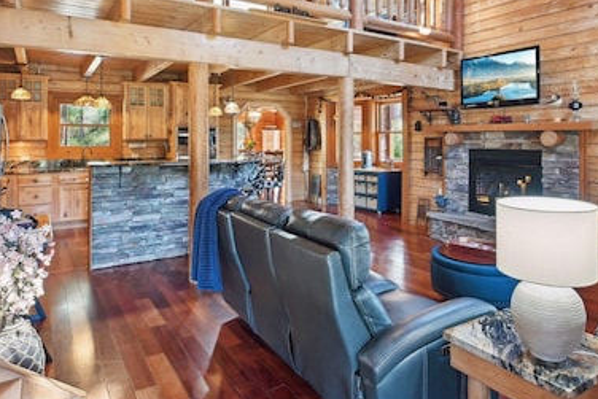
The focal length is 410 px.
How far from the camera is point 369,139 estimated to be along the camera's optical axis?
8979 mm

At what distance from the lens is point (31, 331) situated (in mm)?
2586

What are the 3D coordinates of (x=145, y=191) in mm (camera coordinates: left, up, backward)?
(1845, 133, -5126)

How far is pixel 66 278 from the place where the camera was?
4.60m

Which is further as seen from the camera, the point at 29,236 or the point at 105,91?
the point at 105,91

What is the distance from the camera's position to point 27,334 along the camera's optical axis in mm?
2549

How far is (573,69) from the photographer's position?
15.5 feet

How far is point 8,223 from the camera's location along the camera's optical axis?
2.49 metres

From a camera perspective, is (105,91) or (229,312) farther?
(105,91)

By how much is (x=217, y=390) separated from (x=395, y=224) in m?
4.93

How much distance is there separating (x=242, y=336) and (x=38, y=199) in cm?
513

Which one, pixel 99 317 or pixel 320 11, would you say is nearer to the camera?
pixel 99 317

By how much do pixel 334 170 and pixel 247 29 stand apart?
502 cm

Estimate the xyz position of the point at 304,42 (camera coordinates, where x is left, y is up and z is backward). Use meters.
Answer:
(-0.08, 2.06, -5.14)

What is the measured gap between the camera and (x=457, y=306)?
2.10 metres

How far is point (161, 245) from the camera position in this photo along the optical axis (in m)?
5.34

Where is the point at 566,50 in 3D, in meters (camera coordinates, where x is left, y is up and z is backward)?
(-3.31, 1.85, -4.76)

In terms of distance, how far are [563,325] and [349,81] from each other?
4.00 m

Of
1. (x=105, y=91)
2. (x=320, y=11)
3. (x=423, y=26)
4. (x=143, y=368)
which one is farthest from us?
(x=105, y=91)

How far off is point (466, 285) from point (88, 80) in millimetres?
6875

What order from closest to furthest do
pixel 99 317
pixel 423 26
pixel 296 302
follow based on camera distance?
pixel 296 302 → pixel 99 317 → pixel 423 26

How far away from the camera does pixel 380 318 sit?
6.48ft

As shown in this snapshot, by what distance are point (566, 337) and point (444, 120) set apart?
5.19m
